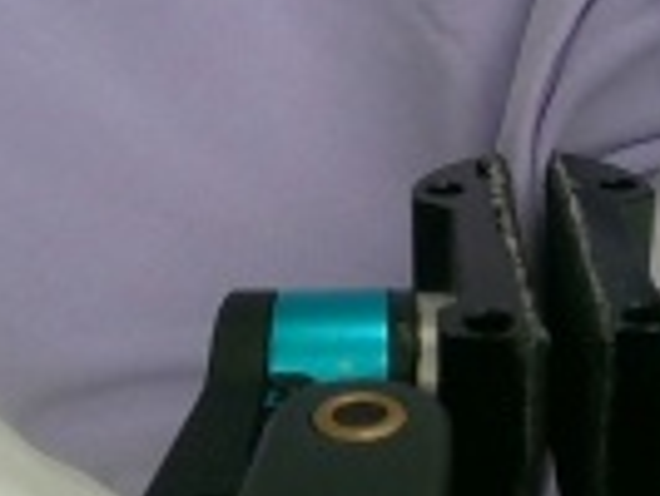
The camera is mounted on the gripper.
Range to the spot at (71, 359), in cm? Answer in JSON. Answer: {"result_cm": 10.6}
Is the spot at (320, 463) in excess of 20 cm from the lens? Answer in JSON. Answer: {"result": false}
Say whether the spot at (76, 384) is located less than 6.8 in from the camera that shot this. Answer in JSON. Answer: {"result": true}
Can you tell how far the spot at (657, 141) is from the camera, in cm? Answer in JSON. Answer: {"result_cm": 10.2}
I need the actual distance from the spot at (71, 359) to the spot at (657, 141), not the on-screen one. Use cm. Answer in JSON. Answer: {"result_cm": 6.0}
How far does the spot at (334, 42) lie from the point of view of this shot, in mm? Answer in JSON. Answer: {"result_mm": 115}
